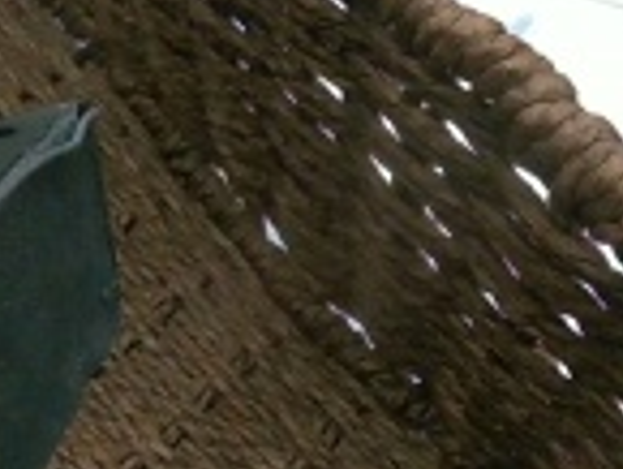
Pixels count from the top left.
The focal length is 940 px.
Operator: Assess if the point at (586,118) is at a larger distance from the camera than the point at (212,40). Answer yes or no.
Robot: No.
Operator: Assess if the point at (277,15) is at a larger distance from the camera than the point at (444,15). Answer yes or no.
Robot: Yes.
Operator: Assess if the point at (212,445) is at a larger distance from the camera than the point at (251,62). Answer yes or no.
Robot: Yes.
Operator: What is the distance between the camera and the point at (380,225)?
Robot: 17.6 cm.
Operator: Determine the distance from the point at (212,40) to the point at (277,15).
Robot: 3.3 cm.
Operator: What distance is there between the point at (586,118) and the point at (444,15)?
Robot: 2.4 cm.
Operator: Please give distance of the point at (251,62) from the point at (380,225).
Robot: 4.0 cm.
